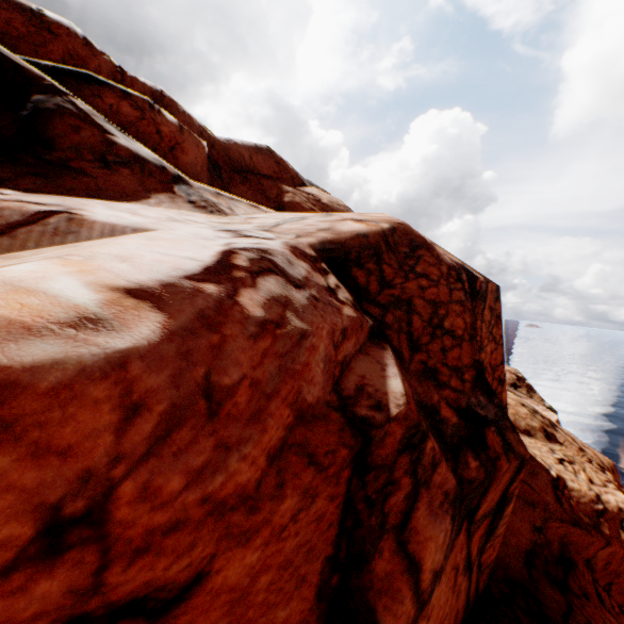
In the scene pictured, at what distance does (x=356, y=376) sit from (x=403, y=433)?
95 centimetres

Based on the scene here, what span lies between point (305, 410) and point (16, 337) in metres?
2.81

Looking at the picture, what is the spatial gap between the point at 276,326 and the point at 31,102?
1028 centimetres

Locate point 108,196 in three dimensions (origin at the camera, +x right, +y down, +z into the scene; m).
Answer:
(-4.79, -2.70, 7.91)

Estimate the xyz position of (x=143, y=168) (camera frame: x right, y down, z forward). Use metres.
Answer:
(-4.65, -3.93, 9.31)

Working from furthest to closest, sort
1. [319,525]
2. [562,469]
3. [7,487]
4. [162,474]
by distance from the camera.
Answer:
1. [562,469]
2. [319,525]
3. [162,474]
4. [7,487]

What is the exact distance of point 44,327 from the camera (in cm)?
201

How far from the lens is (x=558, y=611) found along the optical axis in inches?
323

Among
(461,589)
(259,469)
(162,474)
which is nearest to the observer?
(162,474)

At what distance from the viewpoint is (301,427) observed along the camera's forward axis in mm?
3939

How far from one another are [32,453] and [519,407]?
57.9ft

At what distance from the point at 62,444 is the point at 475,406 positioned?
606 centimetres

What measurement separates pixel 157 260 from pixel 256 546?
2993mm

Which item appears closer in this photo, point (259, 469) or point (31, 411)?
point (31, 411)

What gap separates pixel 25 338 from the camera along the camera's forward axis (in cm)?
193

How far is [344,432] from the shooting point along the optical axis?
13.1 ft

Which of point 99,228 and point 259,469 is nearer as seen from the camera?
point 259,469

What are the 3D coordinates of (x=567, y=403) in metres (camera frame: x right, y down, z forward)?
(59.28, 21.29, 80.72)

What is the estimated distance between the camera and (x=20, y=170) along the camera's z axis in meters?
7.29

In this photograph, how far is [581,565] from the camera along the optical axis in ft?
32.3

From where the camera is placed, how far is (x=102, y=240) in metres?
5.45

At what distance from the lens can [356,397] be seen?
4.47 meters

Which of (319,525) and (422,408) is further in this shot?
(422,408)
